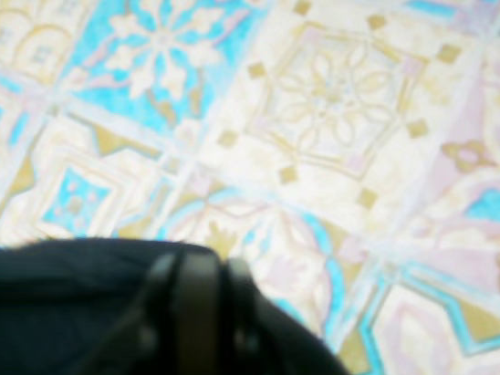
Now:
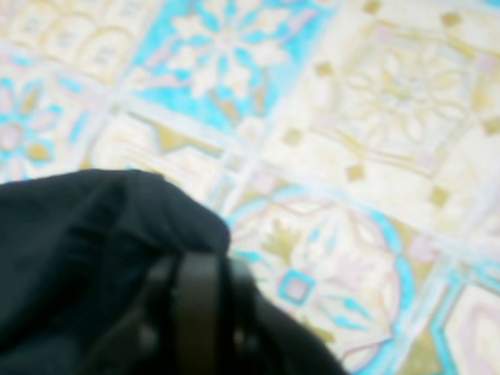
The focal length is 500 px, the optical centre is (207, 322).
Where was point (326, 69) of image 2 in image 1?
[259, 71]
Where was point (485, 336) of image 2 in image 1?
[409, 334]
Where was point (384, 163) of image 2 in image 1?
[315, 165]
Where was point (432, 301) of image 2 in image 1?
[359, 301]
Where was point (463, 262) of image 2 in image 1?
[390, 263]
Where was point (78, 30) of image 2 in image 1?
[15, 28]
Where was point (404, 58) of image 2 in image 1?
[334, 60]
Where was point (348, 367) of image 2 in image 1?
hidden
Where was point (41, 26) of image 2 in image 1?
out of view
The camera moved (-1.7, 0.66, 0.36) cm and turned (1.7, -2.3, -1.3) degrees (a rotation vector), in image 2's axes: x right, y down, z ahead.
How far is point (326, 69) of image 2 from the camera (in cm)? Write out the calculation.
Same point in image 1: (259, 71)
Lens distortion: small
Without the rotation = (259, 71) rotated by (-1.7, 2.3, 1.3) degrees = (284, 90)
Disparity in x = 284 - 326 = -42 px
Pixels from centre = 284 - 207 = 77 px
Depth = (focal length * move right - pixels from centre * move ahead) / disparity = (500 * (-1.7) - 77 * 0.36) / (-42) = (-850 - 27.72) / (-42) = -877.72 / (-42) = 20.9 cm
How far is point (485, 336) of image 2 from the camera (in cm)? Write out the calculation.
Same point in image 1: (409, 334)
Lens distortion: small
Without the rotation = (409, 334) rotated by (-1.7, 2.3, 1.3) degrees = (433, 354)
Disparity in x = 433 - 485 = -52 px
Pixels from centre = 433 - 207 = 226 px
Depth = (focal length * move right - pixels from centre * move ahead) / disparity = (500 * (-1.7) - 226 * 0.36) / (-52) = (-850 - 81.36) / (-52) = -931.36 / (-52) = 17.9 cm
